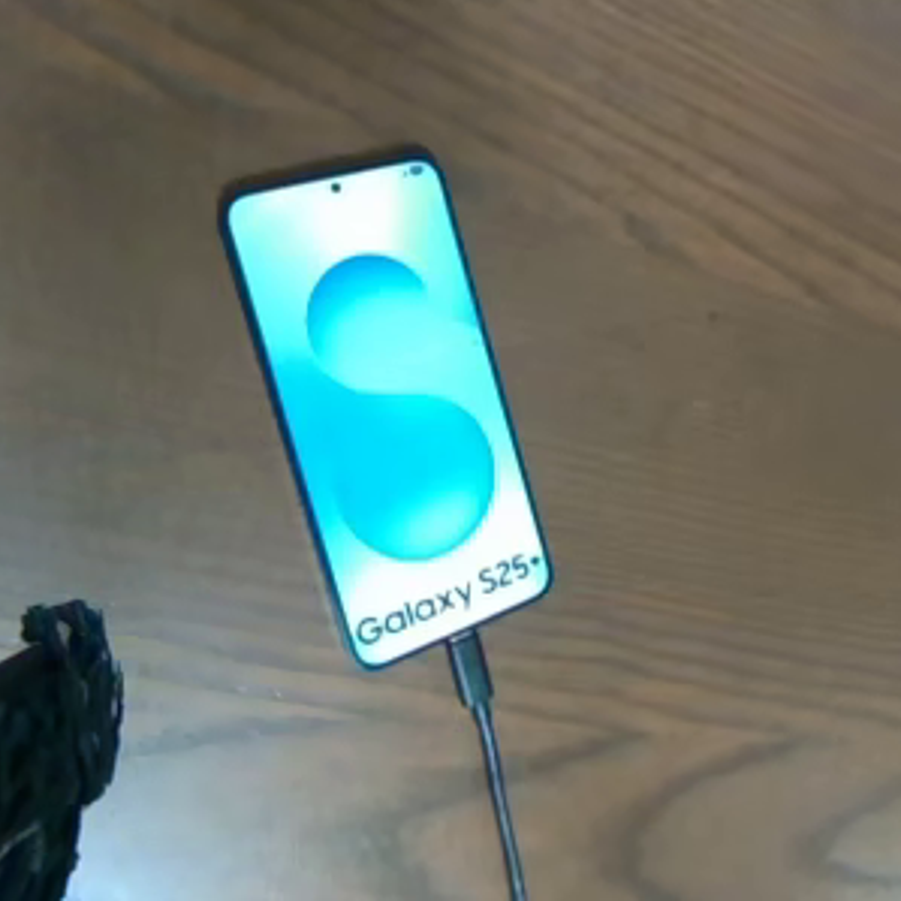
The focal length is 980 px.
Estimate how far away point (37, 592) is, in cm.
27.4
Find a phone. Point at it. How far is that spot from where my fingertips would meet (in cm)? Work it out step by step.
Where the fingertips would meet: at (545, 706), depth ≈ 9.5 cm
Phone: at (339, 227), depth ≈ 31.1 cm
Ahead = object depth - fingertip depth = 31.1 - 9.5 = 21.6 cm
Right of the fingertips ≈ -6.8 cm
Down from the fingertips ≈ -7.6 cm
Distance = √(ahead² + right² + down²) = √(21.6² + (-6.8)² + (-7.6)²) = 23.9 cm
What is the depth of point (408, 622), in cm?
31.5
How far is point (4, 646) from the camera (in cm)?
26.9
